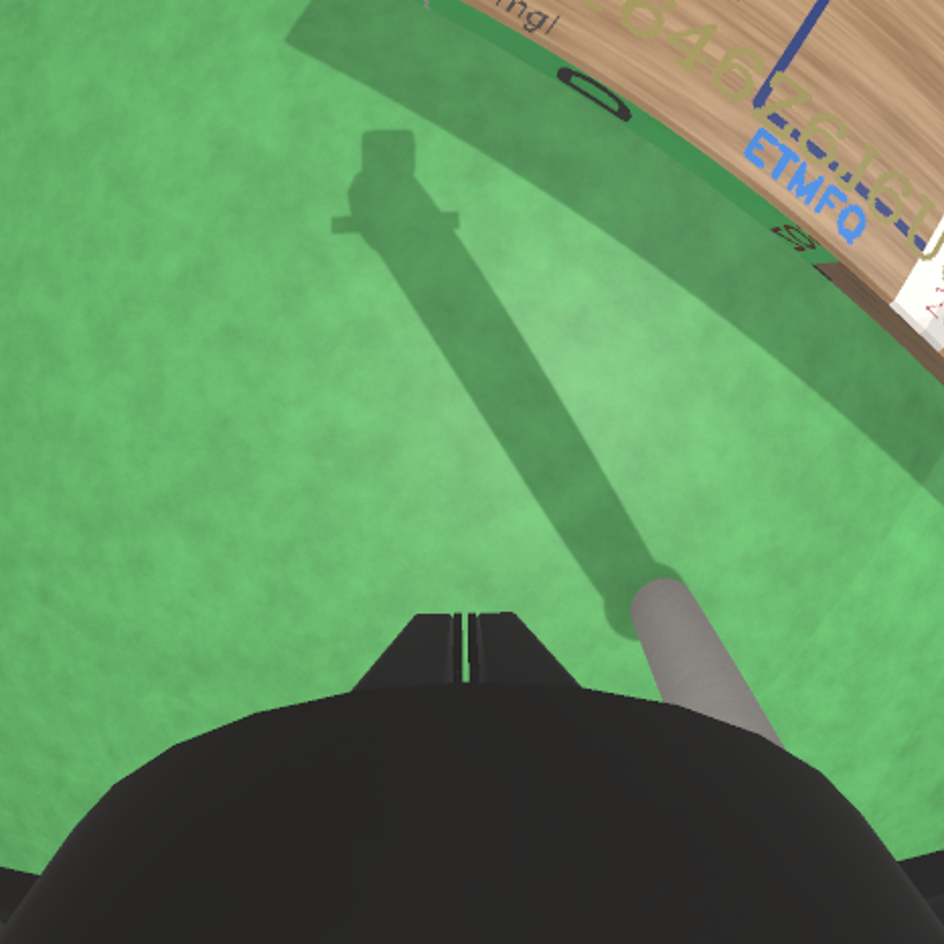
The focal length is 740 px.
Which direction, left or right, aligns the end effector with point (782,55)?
right
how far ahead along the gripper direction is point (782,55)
10 cm
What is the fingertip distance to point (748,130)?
18 cm
